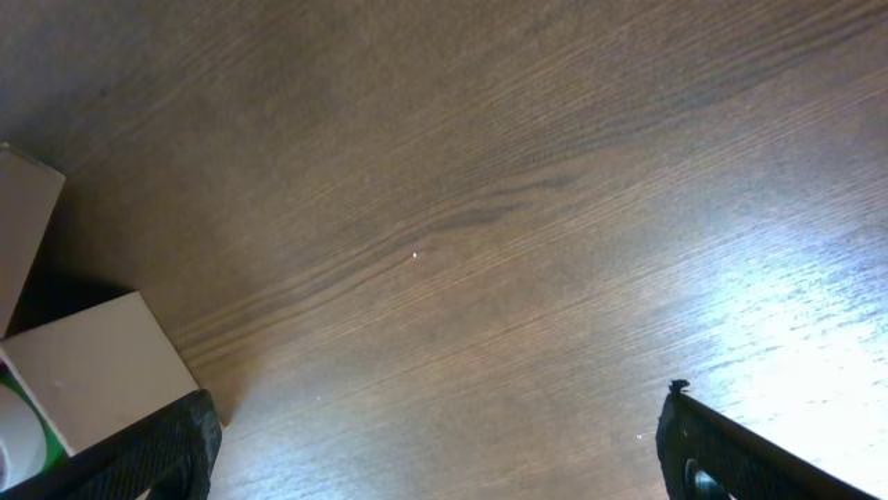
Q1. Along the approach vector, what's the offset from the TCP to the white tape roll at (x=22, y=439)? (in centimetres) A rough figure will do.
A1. I'd say 17 centimetres.

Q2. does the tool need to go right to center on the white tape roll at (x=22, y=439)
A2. No

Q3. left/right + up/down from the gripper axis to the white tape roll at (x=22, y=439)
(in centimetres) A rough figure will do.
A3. It's 31 centimetres left and 19 centimetres down in the gripper's frame.

